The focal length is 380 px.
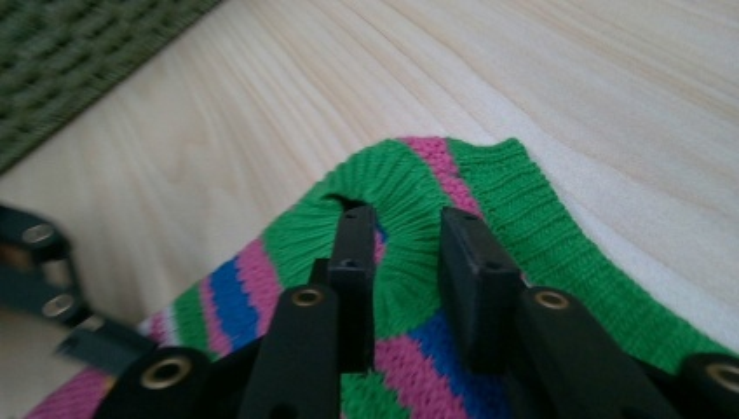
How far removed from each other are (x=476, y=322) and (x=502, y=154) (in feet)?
0.180

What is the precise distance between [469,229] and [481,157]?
3.3 cm

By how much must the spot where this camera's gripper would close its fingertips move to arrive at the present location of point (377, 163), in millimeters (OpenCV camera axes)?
(-6, -21, 4)

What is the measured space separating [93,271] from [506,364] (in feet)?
0.623

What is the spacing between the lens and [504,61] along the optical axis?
150mm

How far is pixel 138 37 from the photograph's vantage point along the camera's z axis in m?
0.223

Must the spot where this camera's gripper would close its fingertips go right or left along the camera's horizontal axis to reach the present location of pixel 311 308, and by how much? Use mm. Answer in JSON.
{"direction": "left", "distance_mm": 19}

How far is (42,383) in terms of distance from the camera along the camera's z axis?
0.530 ft

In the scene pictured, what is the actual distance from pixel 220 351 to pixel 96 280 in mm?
105

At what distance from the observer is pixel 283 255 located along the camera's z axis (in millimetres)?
119

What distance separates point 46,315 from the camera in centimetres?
10.8

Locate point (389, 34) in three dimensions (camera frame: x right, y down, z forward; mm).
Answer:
(10, -82, 177)

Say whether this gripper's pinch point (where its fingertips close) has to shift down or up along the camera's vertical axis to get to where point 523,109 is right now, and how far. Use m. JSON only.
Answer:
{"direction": "up", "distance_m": 0.043}

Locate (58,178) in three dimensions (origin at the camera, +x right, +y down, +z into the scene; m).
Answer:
(-0.181, -0.018, 0.219)

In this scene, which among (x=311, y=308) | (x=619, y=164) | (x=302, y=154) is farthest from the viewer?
(x=302, y=154)

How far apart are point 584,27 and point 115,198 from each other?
0.751 feet

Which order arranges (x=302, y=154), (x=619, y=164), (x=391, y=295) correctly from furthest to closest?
(x=302, y=154)
(x=619, y=164)
(x=391, y=295)

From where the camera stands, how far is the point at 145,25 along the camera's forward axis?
221 mm

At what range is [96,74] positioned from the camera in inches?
8.85

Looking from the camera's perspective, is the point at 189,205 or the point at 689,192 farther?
the point at 189,205

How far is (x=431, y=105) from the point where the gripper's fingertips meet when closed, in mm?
65

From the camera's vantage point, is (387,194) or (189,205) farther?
(189,205)

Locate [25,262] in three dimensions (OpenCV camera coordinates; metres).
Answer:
(-0.102, 0.016, 0.112)

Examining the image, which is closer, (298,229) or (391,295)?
(391,295)

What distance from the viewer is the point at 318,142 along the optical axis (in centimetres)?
16.4

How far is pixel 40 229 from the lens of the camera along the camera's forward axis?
117 millimetres

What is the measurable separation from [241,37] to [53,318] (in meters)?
0.168
